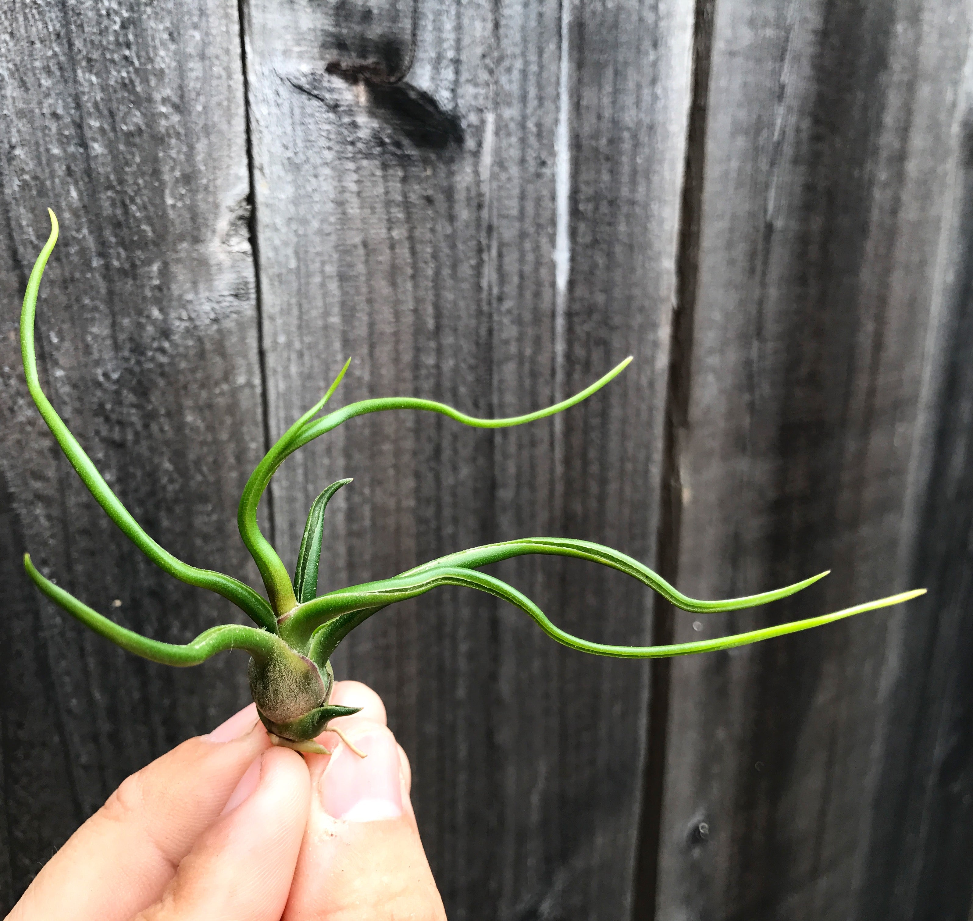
Okay, and how long is the curly green leaf near (413, 586) in centimetres? Round it. Reply in plain English.
10 cm.
